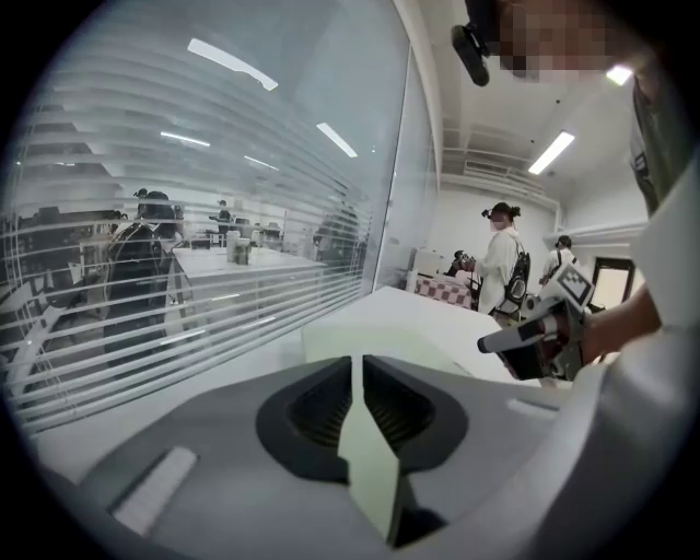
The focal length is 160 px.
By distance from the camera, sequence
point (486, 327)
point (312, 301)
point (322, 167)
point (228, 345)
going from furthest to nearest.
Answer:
point (486, 327)
point (312, 301)
point (322, 167)
point (228, 345)

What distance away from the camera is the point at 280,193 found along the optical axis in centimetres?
26.7

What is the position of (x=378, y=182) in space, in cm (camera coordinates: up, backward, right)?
(36.4, -57.8, 10.8)

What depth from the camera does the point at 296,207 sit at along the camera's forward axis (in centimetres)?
30.8

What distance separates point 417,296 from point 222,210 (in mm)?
858

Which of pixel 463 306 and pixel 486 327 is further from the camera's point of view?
pixel 463 306

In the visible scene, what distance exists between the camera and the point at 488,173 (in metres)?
2.276

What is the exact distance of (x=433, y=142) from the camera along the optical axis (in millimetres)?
1523

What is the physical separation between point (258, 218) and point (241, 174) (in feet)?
0.246

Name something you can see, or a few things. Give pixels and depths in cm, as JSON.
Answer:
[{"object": "green sheet", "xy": [328, 342], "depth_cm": 24.5}]

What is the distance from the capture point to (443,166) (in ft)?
9.628

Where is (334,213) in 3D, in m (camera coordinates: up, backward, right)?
(0.166, -0.417, -0.044)

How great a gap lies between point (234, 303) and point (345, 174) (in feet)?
1.324

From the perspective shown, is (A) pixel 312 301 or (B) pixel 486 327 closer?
(A) pixel 312 301

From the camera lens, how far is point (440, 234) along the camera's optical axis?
3.447m

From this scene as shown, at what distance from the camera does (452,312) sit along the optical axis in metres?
0.663

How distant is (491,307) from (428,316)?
938 millimetres

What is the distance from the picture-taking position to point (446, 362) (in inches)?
8.97
